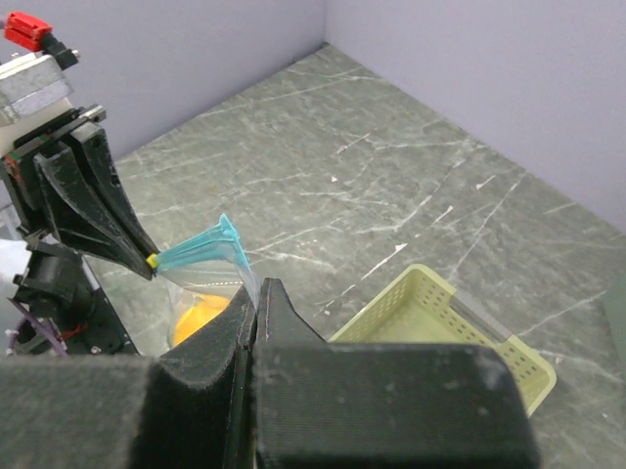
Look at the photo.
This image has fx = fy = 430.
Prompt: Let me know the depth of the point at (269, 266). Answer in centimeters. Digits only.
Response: 68.1

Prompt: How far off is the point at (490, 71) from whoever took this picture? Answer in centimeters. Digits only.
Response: 73.8

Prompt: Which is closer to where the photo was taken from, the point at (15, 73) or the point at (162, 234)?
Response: point at (15, 73)

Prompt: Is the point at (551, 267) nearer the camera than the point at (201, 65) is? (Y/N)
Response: Y

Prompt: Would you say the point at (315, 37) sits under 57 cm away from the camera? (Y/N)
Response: N

